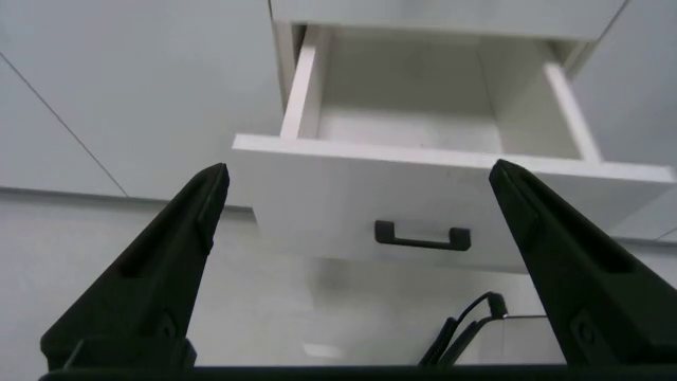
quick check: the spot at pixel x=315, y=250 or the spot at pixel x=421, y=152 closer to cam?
the spot at pixel x=421, y=152
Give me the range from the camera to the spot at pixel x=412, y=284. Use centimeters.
74.4 centimetres
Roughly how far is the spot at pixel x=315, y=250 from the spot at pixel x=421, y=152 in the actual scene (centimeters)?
20.3 centimetres
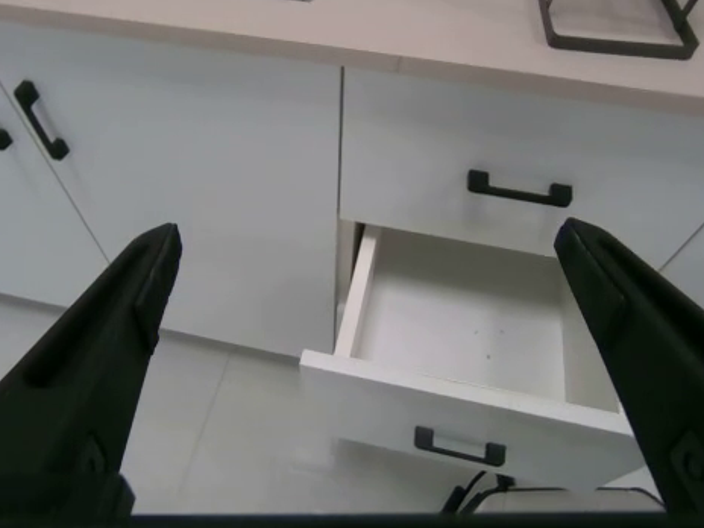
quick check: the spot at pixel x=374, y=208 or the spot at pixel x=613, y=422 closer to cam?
the spot at pixel x=613, y=422
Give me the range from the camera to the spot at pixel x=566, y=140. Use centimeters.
45.5 centimetres
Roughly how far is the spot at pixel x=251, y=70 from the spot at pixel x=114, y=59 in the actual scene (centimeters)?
14.3 centimetres
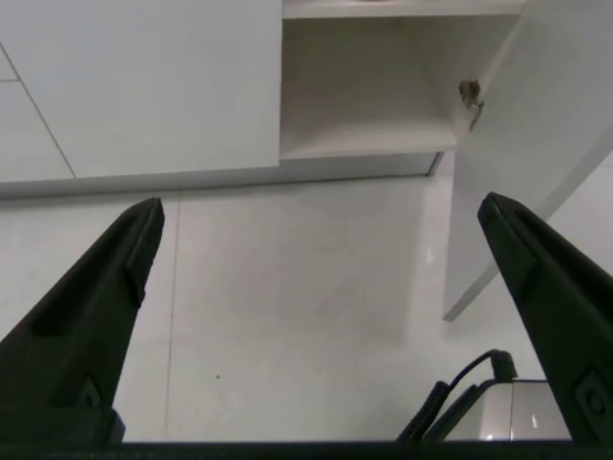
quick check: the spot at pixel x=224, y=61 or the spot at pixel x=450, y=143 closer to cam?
the spot at pixel x=224, y=61
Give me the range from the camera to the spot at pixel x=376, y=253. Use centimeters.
81.1 centimetres
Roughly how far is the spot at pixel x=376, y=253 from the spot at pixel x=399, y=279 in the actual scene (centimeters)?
6.6 centimetres
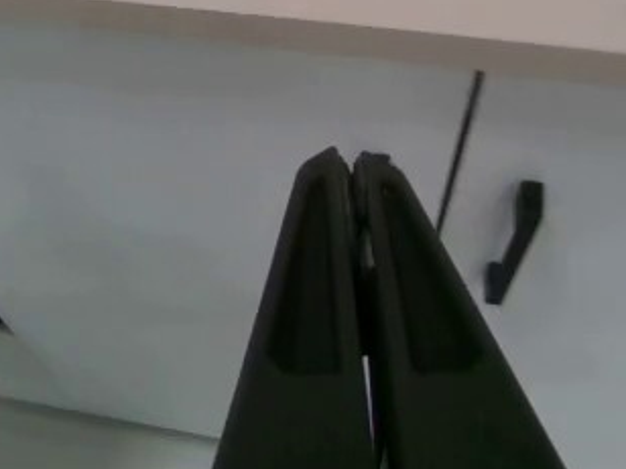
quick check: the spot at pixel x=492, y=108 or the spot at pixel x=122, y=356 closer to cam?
the spot at pixel x=492, y=108
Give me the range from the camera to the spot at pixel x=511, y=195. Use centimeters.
32.5 centimetres
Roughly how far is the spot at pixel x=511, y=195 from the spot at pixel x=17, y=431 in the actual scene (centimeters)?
82.5 centimetres
